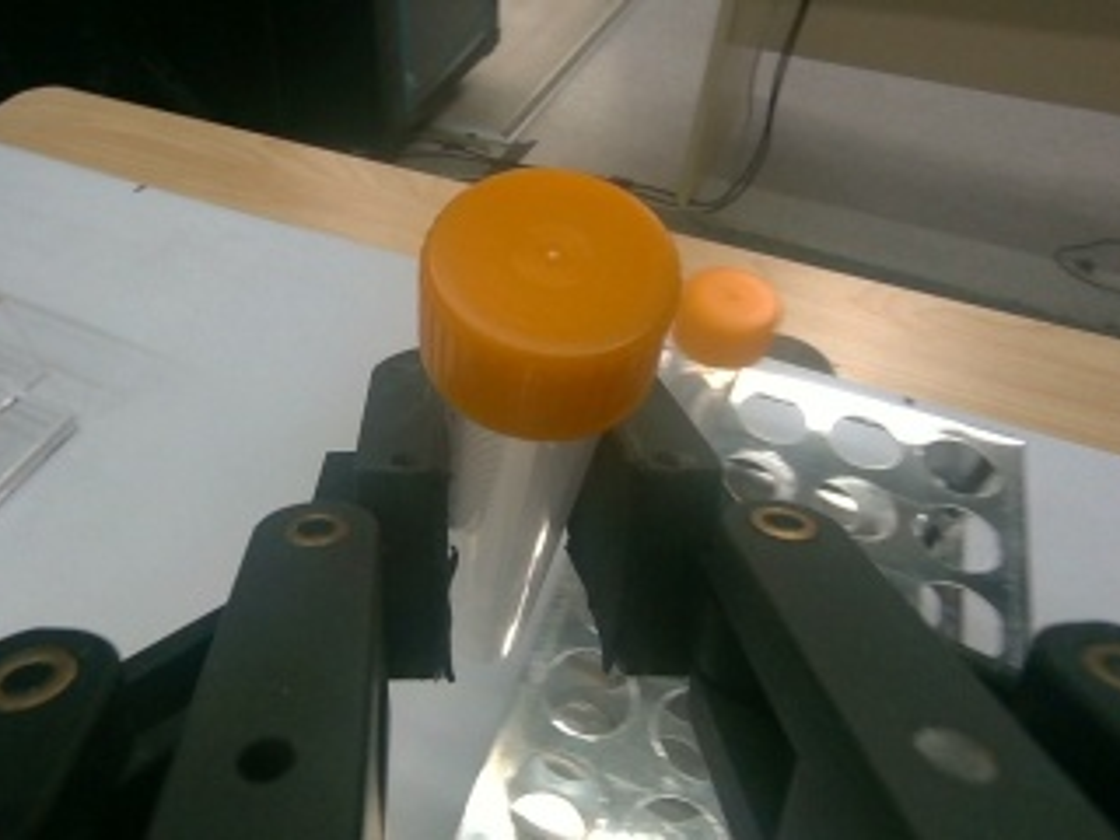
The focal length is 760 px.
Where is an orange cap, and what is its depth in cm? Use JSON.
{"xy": [547, 253], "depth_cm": 6.2}
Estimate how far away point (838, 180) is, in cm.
164.4
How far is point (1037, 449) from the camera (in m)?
0.292
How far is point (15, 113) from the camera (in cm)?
53.0
